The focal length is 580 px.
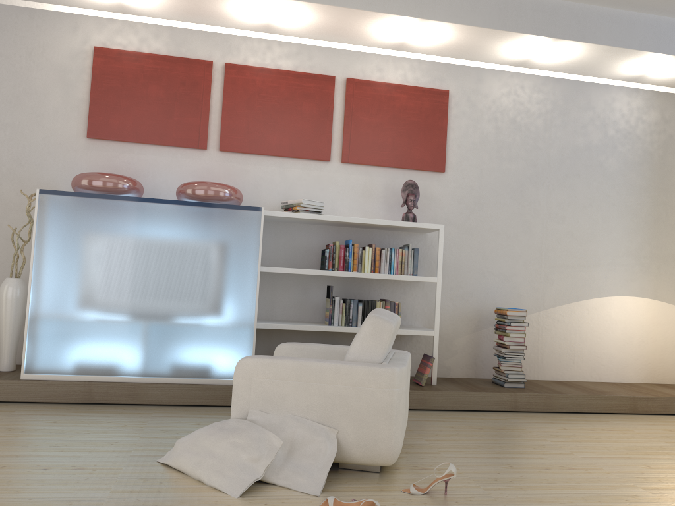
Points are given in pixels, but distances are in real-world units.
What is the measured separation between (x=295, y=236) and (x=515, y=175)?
2251 millimetres

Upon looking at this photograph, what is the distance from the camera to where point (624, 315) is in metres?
5.90

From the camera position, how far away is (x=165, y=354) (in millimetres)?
4425

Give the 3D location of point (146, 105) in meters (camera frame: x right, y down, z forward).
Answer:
(-1.67, -1.28, 5.09)

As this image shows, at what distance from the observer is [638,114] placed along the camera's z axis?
19.8 feet

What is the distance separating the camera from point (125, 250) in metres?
4.40

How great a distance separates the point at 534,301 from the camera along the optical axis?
573 cm

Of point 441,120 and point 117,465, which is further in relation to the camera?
point 441,120

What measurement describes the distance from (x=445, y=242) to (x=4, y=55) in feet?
13.8

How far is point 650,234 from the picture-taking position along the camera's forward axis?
6.00m

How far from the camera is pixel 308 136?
17.5 ft

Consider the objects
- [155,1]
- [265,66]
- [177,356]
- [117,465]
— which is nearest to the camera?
[117,465]

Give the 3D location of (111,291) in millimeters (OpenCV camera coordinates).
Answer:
(-1693, 288, 4370)

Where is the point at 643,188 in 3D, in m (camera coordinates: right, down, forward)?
(3.14, -0.66, 6.00)

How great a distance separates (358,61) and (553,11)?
5.78ft

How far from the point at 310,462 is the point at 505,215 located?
3596 mm

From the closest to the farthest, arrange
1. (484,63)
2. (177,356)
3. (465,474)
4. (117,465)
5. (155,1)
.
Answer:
1. (117,465)
2. (465,474)
3. (177,356)
4. (155,1)
5. (484,63)

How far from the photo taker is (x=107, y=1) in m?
4.90

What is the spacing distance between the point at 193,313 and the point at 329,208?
163 centimetres

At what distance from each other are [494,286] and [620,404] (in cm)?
148

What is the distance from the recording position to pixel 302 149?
210 inches

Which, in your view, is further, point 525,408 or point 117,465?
point 525,408

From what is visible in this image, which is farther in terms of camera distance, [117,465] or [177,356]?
[177,356]
